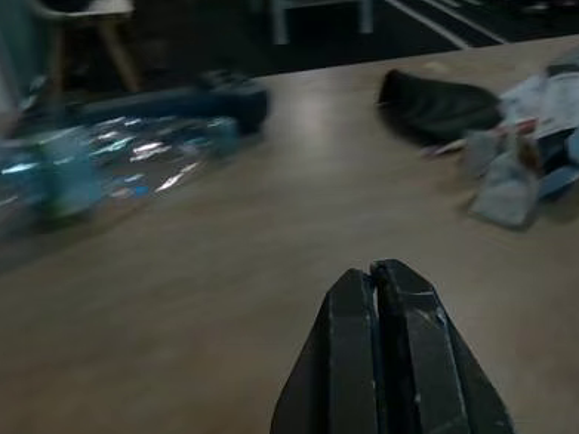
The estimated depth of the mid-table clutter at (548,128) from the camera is 0.406 metres.
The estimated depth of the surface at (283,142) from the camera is 0.486 metres.
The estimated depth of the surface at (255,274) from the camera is 0.339 metres.
